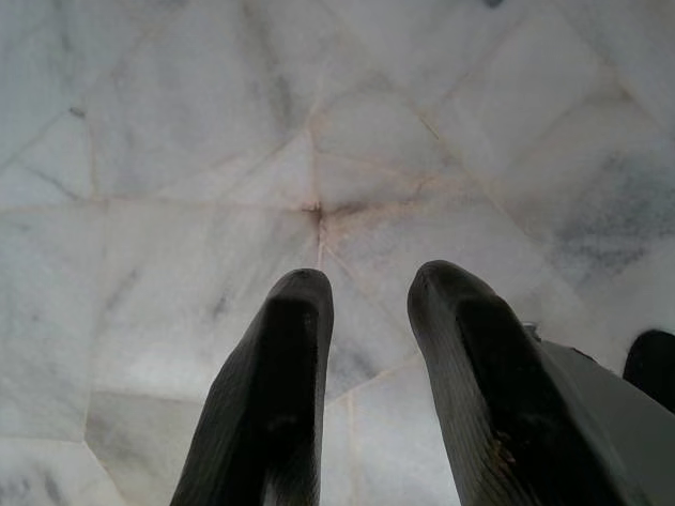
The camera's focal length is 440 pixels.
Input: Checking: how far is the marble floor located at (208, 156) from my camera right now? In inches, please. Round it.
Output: 29 in.
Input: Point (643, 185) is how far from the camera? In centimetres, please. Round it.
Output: 64 cm.
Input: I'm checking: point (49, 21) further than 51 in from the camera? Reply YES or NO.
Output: NO.
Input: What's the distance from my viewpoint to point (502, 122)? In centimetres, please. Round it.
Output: 67 cm.
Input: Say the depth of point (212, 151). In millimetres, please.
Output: 732 mm.
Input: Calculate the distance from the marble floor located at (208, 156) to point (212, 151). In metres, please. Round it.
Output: 0.01 m.
